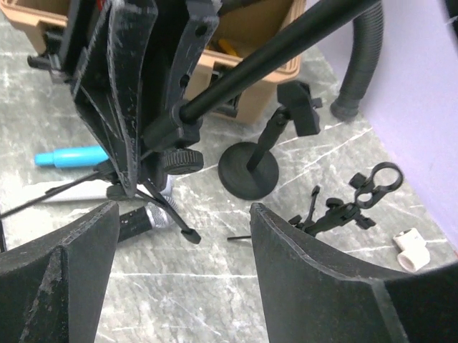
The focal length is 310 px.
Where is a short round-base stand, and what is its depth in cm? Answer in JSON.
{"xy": [247, 182], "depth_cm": 54.2}
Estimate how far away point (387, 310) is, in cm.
4.7
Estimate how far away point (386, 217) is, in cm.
55.7
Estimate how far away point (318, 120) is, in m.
0.375
